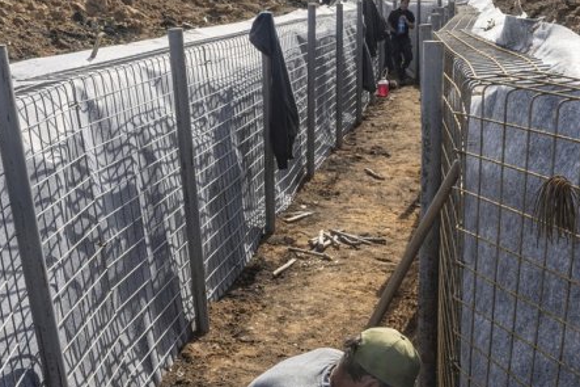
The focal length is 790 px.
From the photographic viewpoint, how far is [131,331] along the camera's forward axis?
4.38 metres

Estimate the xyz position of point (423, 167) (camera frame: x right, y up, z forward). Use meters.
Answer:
(0.63, 0.12, 3.76)

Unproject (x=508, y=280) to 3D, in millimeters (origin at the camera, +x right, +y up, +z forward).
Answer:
(711, -283, 2597)

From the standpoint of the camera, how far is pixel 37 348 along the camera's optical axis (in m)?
3.19

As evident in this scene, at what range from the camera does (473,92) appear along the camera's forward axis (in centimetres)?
295

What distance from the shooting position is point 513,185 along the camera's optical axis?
257 cm

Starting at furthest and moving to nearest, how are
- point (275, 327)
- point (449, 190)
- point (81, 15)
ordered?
point (81, 15) > point (275, 327) > point (449, 190)

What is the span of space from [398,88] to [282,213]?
349 inches

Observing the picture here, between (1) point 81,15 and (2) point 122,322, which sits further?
(1) point 81,15

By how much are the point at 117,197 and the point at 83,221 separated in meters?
0.51

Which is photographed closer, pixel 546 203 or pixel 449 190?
pixel 546 203

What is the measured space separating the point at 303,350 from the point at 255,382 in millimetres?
1934

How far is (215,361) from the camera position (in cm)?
513

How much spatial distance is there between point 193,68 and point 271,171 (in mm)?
2072

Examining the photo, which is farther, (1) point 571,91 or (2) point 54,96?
(2) point 54,96

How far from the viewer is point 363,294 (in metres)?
6.12

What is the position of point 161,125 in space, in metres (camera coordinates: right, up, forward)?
(-0.80, 0.42, 4.93)

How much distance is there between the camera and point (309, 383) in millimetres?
3230

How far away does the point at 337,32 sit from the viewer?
35.1 feet

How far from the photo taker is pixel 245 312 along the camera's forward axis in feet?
19.2

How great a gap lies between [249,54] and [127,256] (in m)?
2.89

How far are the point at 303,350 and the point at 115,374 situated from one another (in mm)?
1499

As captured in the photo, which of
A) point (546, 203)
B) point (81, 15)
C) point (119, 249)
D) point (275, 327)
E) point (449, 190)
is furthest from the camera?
point (81, 15)
